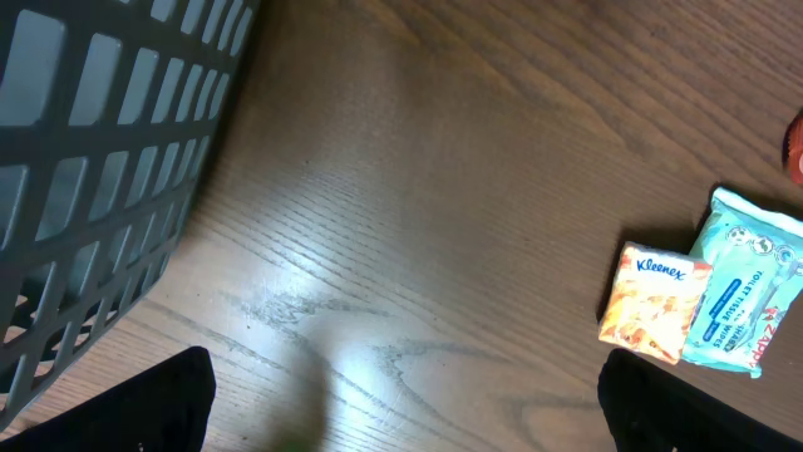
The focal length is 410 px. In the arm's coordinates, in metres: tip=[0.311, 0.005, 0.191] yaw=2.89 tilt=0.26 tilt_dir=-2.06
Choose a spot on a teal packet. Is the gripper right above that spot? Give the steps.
Teal packet: at (748, 244)
Spot straight below the gripper: (385, 217)
Error right in the picture: about 0.253 m
Error up in the picture: about -0.013 m
Picture right, in the arm's axes = (cos(yaw), sin(yaw)) = (cos(2.89), sin(2.89)) = (-0.969, 0.249)
Picture up, in the arm's axes = (-sin(yaw), cos(yaw)) = (-0.249, -0.969)
Move = error right * picture right + error up * picture up = 0.253 * (-0.969, 0.249) + (-0.013) * (-0.249, -0.969) = (-0.242, 0.076) m
Goal = tip + move = (0.311, 0.005) + (-0.242, 0.076) = (0.069, 0.081) m
Length of the move = sqrt((-0.242)^2 + 0.076^2) = 0.254 m
Lined up (within 0.02 m)? 0.254 >= 0.02, so no
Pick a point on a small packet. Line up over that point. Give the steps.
Small packet: at (661, 278)
Spot straight below the gripper: (385, 217)
Error right in the picture: about 0.191 m
Error up in the picture: about -0.037 m
Picture right, in the arm's axes = (cos(yaw), sin(yaw)) = (cos(2.89), sin(2.89)) = (-0.969, 0.249)
Picture up, in the arm's axes = (-sin(yaw), cos(yaw)) = (-0.249, -0.969)
Move = error right * picture right + error up * picture up = 0.191 * (-0.969, 0.249) + (-0.037) * (-0.249, -0.969) = (-0.176, 0.083) m
Goal = tip + move = (0.311, 0.005) + (-0.176, 0.083) = (0.135, 0.088) m
Length of the move = sqrt((-0.176)^2 + 0.083^2) = 0.195 m
Lined up already (within 0.02 m)? 0.195 >= 0.02, so no
